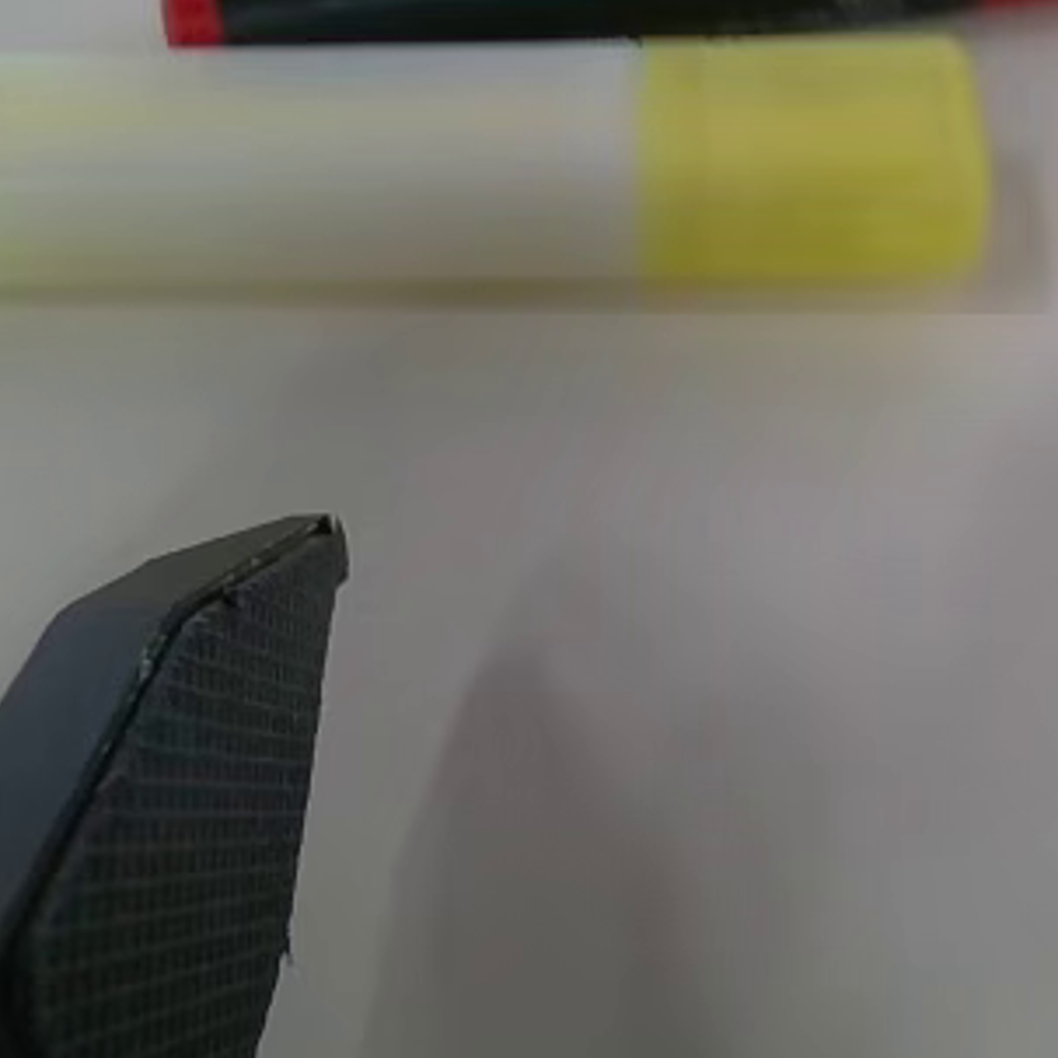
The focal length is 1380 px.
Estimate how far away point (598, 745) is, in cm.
12.1
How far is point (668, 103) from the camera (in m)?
0.14
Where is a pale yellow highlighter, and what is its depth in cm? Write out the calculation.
Pixel: (717, 165)
Edges: (418, 48), (422, 285)
Apparent size = √((422 - 418)² + (285 - 48)²) = 237 px
Physical size ≈ 2.6 cm
Distance = focal length · physical size / apparent size = 1380 · 2.6 / 237 = 15.1 cm
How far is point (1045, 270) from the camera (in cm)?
15.6
